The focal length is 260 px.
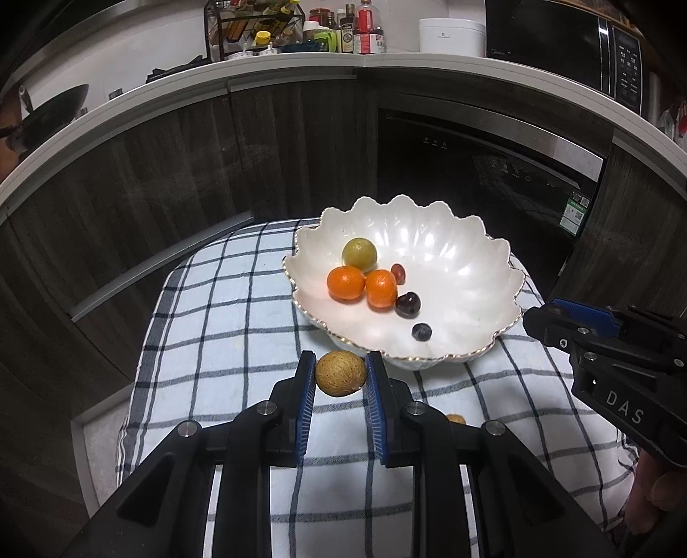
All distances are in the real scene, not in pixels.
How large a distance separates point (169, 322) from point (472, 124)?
0.673 meters

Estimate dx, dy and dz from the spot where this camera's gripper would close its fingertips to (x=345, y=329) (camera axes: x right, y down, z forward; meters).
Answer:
(0.006, 0.005, 0.158)

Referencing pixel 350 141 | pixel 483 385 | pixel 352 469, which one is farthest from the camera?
pixel 350 141

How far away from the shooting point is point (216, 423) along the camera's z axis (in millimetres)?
222

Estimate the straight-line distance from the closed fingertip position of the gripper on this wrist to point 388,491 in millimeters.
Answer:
149

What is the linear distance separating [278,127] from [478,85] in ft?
1.540

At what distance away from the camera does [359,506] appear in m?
0.168

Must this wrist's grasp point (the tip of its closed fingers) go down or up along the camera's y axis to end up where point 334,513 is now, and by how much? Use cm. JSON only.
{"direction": "down", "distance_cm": 15.0}

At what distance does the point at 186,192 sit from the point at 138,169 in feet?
0.441

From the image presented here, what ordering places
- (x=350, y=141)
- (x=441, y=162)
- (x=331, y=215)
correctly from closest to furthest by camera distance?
(x=331, y=215) < (x=441, y=162) < (x=350, y=141)

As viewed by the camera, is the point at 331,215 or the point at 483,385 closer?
the point at 483,385

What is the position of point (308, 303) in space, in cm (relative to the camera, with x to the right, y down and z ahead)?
(-3.4, 1.1, 27.2)

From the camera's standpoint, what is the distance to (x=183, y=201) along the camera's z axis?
1.638ft

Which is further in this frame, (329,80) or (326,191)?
(326,191)

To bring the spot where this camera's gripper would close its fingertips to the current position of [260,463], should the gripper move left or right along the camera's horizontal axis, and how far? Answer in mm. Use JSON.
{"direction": "left", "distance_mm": 19}

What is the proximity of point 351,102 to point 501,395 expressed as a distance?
0.752 m

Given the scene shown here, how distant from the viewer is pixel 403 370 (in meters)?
0.266

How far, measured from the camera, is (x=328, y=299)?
321 millimetres

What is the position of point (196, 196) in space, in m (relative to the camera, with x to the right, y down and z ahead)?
(-0.333, -0.223, 0.514)

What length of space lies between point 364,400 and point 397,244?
24.2cm

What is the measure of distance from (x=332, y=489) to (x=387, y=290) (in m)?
0.213

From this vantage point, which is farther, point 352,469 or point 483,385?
point 483,385

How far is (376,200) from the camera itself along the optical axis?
827mm

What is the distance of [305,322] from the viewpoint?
0.315 m

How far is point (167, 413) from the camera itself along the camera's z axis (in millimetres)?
222

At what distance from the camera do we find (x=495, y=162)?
0.446m

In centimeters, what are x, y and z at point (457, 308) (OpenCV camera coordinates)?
(14.5, 2.0, 30.8)
